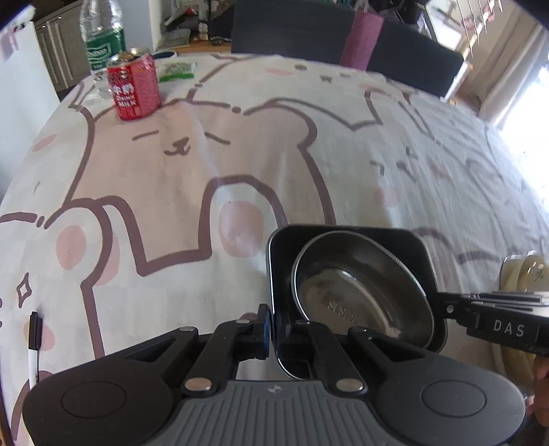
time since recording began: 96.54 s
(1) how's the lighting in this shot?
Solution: it's fairly bright and even, so the table is easy to see.
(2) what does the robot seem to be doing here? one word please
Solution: grasping
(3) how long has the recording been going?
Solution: 96.54 seconds
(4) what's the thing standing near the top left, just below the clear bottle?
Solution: a red can
(5) More than 10 cm between the camera and the point at (367, 272)? Answer yes or no.
Solution: yes
